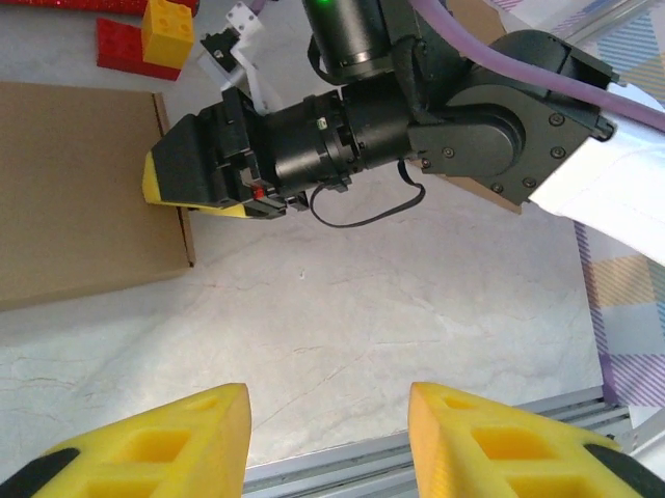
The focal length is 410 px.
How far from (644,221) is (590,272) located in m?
0.690

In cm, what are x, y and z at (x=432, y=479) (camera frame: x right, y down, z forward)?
(2.0, 4.3, 7.6)

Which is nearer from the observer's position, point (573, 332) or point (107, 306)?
point (107, 306)

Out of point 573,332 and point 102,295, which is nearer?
point 102,295

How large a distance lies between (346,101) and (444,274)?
1.072 feet

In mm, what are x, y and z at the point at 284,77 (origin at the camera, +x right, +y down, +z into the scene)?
(-46, -186, 437)

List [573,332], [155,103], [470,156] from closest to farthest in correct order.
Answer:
[470,156] → [155,103] → [573,332]

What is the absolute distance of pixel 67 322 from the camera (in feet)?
0.934

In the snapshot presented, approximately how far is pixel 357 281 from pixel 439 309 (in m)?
0.127

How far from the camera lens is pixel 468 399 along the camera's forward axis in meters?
0.080

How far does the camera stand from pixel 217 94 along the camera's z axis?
0.388m

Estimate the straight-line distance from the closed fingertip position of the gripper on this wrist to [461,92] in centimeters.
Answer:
16.5

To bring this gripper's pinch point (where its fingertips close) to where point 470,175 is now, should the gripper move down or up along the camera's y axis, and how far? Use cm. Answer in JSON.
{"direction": "up", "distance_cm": 7.4}

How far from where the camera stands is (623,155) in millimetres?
181

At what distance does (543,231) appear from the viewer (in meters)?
0.679

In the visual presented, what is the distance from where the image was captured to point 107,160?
279mm

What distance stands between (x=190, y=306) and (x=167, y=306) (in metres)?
0.018

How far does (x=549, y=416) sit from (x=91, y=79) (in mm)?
685

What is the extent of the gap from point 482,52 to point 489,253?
444mm

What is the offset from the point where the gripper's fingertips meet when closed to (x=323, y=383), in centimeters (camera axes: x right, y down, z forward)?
(-0.4, 9.2, 29.6)

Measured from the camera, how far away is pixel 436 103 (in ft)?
0.703

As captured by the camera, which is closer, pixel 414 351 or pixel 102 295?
pixel 102 295

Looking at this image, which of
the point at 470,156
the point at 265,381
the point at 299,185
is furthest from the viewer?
the point at 265,381

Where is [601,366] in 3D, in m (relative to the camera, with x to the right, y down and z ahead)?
(0.517, 0.220, 0.760)

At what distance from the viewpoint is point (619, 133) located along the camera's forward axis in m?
0.182

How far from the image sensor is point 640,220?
0.652 feet

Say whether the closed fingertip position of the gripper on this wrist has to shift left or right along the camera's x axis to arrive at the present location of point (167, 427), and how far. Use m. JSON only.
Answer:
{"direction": "left", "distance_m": 0.028}
